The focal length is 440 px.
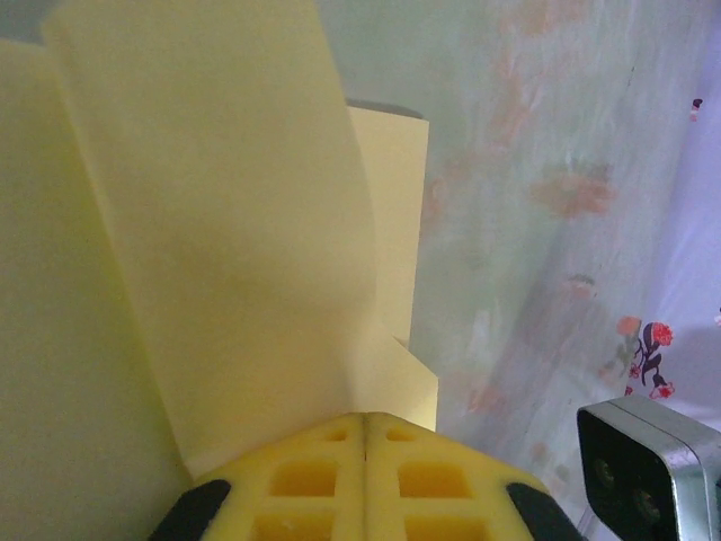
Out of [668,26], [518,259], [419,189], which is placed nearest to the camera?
[419,189]

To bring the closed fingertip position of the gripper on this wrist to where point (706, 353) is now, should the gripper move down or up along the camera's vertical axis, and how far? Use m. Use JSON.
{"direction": "down", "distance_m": 0.075}

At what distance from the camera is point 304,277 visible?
73mm

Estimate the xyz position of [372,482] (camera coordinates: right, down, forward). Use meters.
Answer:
(0.002, 0.031, 0.064)

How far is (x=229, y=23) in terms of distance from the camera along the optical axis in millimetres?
55

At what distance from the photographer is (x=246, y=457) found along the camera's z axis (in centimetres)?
7.2

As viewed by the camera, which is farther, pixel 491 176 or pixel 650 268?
pixel 650 268

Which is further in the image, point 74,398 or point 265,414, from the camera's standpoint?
point 265,414

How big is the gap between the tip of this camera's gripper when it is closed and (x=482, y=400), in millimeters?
80

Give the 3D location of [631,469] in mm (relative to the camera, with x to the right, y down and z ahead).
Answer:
(84, 62, 136)

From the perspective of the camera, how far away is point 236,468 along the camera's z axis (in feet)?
0.22

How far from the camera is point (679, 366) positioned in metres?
0.57

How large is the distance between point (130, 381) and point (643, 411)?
15.4cm

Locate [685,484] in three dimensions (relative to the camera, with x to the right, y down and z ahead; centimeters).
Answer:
(8.9, 5.8, 12.0)

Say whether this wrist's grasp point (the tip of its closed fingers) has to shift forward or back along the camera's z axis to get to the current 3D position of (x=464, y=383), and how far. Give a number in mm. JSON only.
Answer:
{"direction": "forward", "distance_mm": 49}

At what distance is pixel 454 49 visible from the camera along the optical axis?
0.327 feet

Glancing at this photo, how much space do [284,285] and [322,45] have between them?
0.123ft

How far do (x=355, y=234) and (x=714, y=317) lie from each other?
64.7cm

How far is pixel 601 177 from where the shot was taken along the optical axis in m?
0.23

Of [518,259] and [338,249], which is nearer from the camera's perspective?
[338,249]

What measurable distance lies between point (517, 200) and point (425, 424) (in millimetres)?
79

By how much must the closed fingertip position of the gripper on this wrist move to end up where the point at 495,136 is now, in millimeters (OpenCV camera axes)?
(37, -67, 29)

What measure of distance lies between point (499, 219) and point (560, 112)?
0.187ft

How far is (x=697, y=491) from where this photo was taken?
0.12 meters

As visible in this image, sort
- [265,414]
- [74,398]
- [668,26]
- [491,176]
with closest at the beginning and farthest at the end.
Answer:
[74,398], [265,414], [491,176], [668,26]

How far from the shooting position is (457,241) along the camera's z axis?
0.12 m
